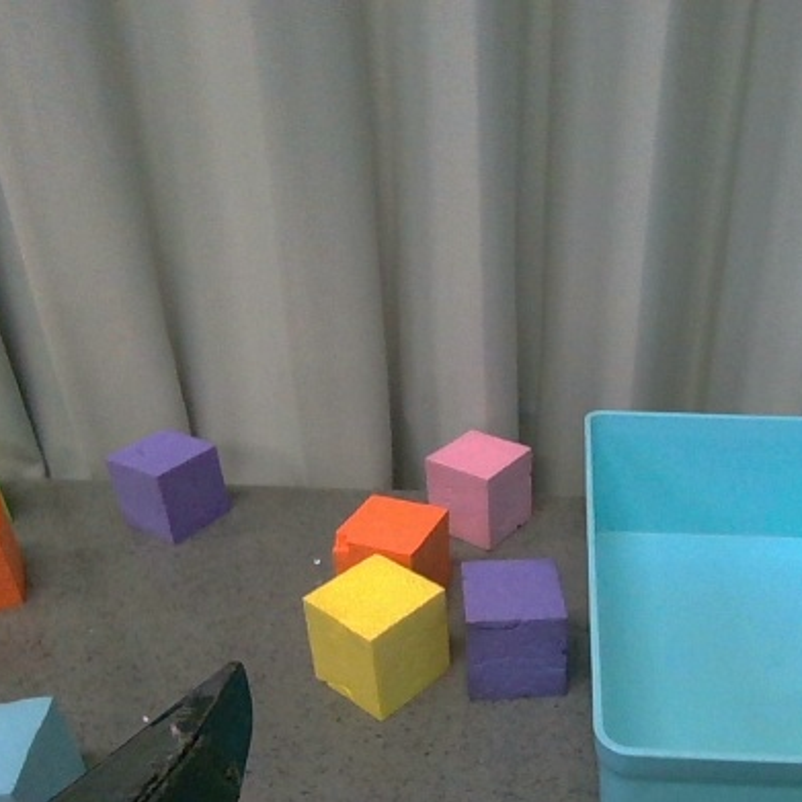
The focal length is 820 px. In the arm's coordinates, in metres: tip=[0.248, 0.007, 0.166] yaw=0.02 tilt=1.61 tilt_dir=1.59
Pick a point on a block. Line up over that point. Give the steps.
Block: at (376, 620)
Spot straight below the gripper: below the picture
Offset right in the picture ≈ -0.084 m
Offset up in the picture ≈ 0.289 m
Picture right, in the arm's axes = (cos(yaw), sin(yaw)) = (cos(0.02), sin(0.02)) = (1.000, 0.020)
Picture up, in the arm's axes = (-sin(yaw), cos(yaw)) = (-0.020, 1.000)
Move = offset right × picture right + offset up × picture up = -0.084 × (1.000, 0.020) + 0.289 × (-0.020, 1.000) = (-0.090, 0.287) m
Target = tip + move = (0.248, 0.007) + (-0.090, 0.287) = (0.158, 0.294) m
Distance to move = √((-0.090)² + 0.287²) = 0.301 m
Already lined up (within 0.02 m)? 0.301 ≥ 0.02, so no
